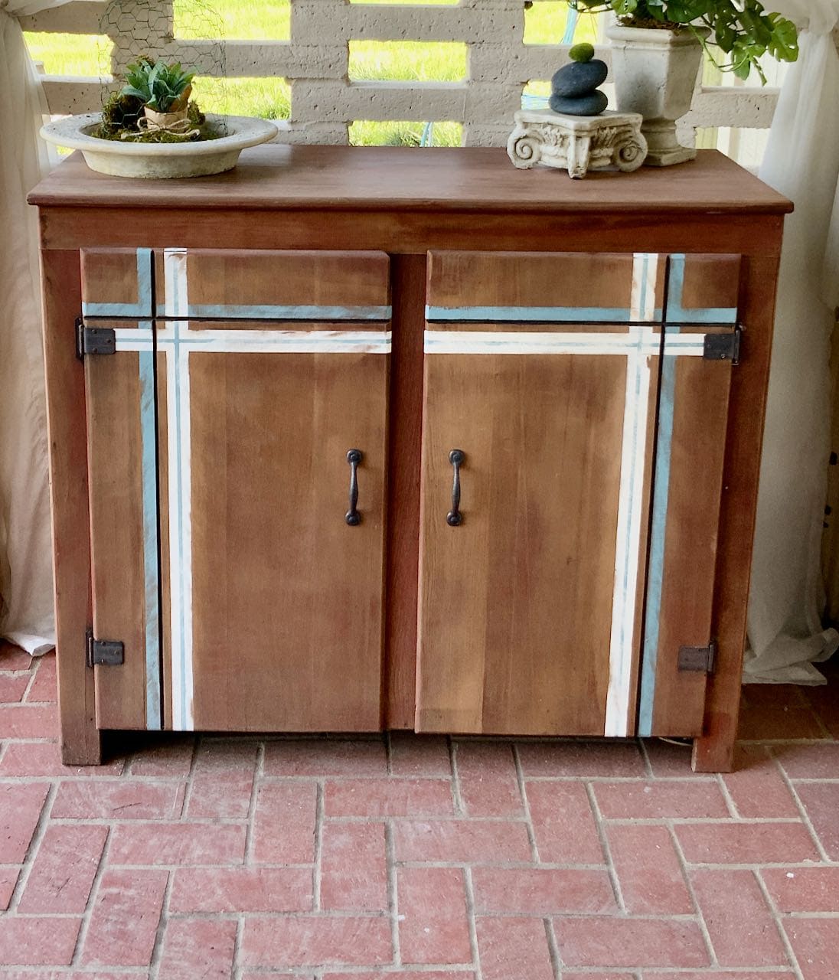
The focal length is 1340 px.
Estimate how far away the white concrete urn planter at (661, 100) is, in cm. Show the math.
Edges: (654, 28), (654, 166)
Real size ≈ 29.6 cm
Apparent size = 166 − 28 = 138 px
Distance = focal length × real size ÷ apparent size = 1340 × 29.6 ÷ 138 = 287.4 cm
